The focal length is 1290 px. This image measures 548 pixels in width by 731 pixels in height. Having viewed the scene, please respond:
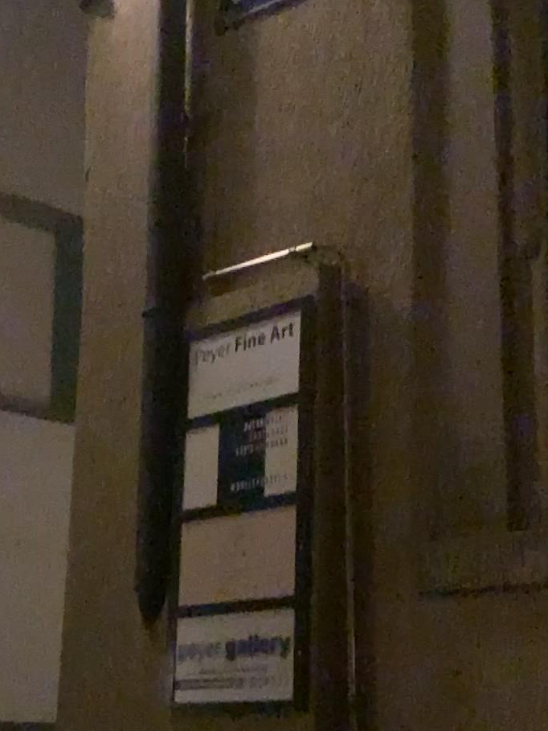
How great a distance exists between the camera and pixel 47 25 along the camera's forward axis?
4.03 meters

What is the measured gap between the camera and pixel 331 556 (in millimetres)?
2917

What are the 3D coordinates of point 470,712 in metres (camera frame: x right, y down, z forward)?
(0.42, 0.74, 2.71)

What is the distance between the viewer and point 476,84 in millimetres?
3145

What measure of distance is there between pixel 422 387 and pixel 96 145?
137 centimetres

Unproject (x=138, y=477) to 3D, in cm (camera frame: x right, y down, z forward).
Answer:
(-37, 30, 345)

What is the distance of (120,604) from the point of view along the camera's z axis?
3.32 metres

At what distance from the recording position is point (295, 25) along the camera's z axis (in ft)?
11.5

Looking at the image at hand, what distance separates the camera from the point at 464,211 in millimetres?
3042

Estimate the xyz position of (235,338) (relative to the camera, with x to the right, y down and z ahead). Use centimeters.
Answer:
(-10, -7, 328)

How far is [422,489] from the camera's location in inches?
115

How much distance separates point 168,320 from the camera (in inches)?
141

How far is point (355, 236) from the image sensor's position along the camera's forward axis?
3.20 metres
